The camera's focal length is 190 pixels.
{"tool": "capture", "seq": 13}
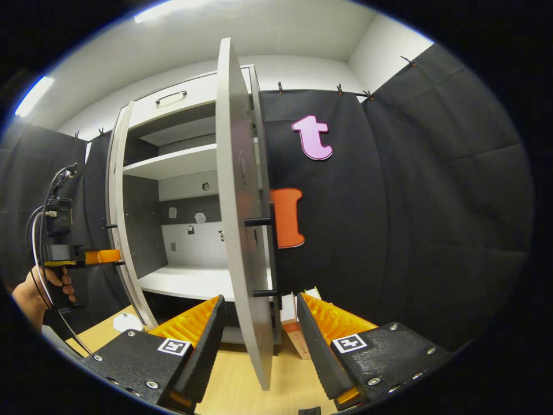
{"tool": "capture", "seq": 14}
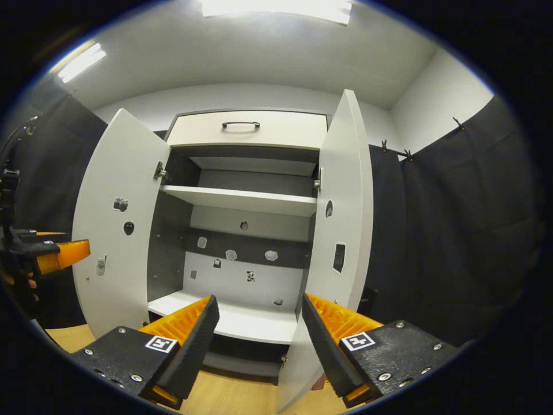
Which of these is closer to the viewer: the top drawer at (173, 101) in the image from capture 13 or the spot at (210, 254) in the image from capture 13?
The top drawer at (173, 101) in the image from capture 13
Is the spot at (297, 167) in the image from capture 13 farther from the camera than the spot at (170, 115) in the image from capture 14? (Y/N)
N
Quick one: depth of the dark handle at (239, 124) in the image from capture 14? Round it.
48 cm
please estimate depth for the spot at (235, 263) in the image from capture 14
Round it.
66 cm
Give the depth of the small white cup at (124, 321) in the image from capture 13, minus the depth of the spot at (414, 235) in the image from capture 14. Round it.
-39 cm
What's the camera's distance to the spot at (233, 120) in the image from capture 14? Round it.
48 cm
